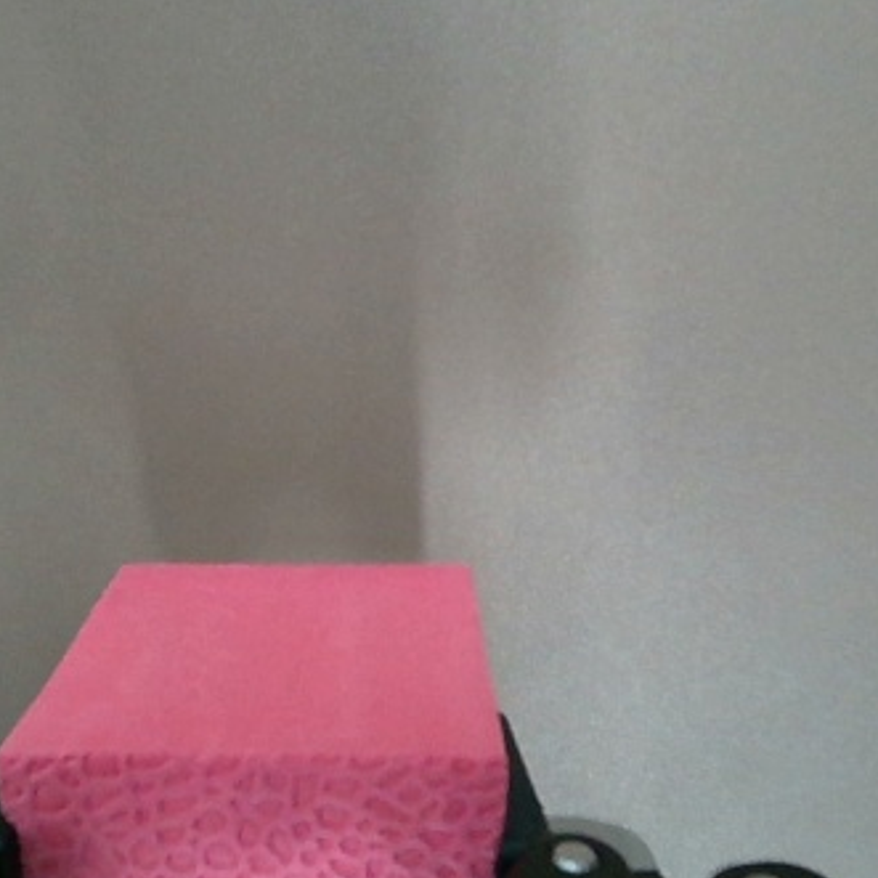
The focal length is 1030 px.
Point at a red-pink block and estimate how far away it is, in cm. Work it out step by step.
Location: (255, 770)
Endpoints: (1, 799), (502, 799)
Apparent size = 502 - 1 = 501 px
True size ≈ 5.9 cm
Distance from the camera = focal length * true size / apparent size = 1030 * 5.9 / 501 = 12.1 cm
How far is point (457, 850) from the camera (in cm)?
11.6
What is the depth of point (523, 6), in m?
0.225
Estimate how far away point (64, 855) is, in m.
0.121
